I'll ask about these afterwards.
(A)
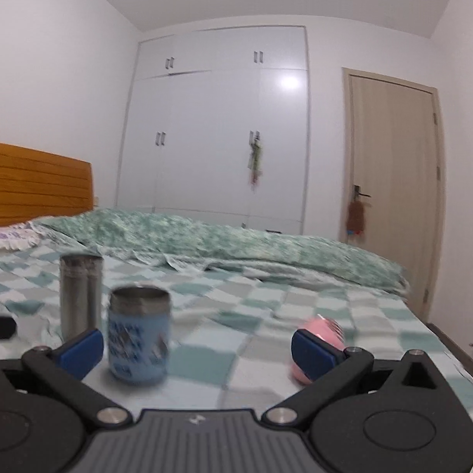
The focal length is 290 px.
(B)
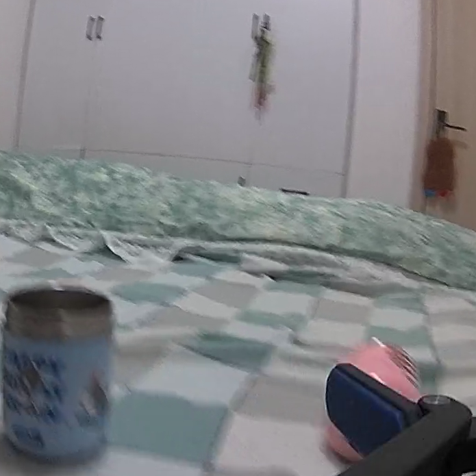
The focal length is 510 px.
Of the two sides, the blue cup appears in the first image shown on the left.
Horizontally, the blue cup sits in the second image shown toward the left.
